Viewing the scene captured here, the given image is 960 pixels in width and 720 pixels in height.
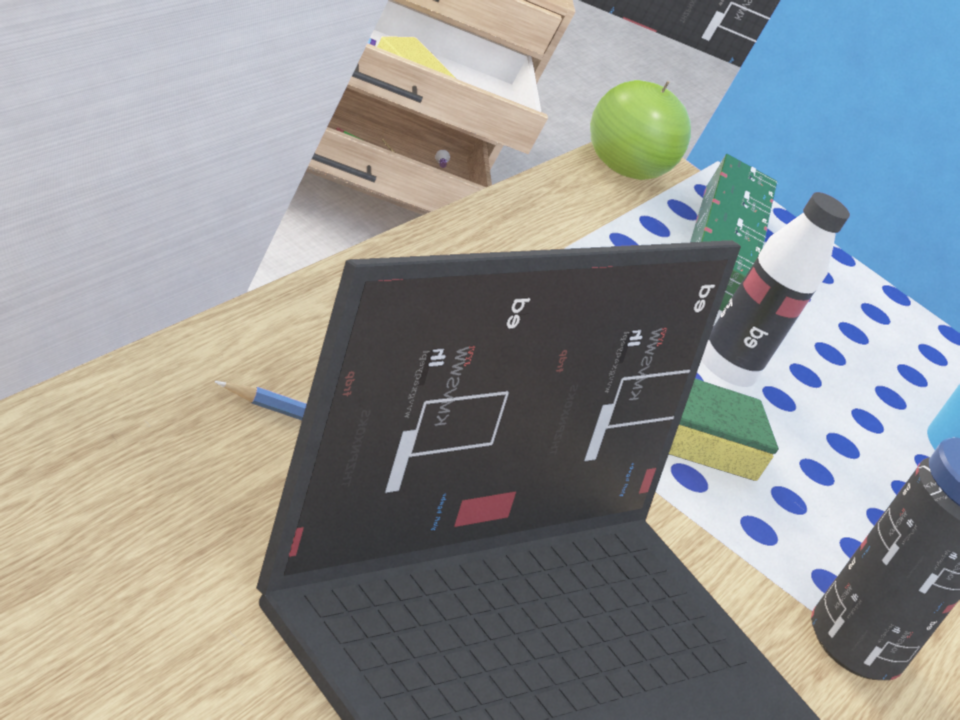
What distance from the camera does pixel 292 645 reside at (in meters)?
1.068

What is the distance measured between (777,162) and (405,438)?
102.7 centimetres

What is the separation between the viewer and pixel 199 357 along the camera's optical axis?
1240mm

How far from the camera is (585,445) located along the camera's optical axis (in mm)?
1214

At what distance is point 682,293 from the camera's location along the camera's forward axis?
3.970 ft

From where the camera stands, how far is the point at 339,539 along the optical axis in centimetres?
110.0

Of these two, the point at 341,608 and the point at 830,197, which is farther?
the point at 830,197

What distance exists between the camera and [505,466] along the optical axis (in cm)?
117.0

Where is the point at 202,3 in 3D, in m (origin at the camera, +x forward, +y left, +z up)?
(1.617, 0.215, 0.276)

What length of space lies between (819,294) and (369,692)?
0.755 meters

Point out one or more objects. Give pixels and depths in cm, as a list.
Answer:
- bottle [774,293]: 146.8 cm
- laptop [507,495]: 118.4 cm

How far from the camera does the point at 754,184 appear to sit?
5.644ft

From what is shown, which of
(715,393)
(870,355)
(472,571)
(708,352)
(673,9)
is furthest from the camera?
(673,9)

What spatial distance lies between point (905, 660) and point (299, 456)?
0.438m

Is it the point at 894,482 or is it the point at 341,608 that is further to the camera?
the point at 894,482

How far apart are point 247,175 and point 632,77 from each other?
8.180 feet

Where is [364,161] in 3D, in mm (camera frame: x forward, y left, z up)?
(3182, 176, 302)

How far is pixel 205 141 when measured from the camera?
5.833ft
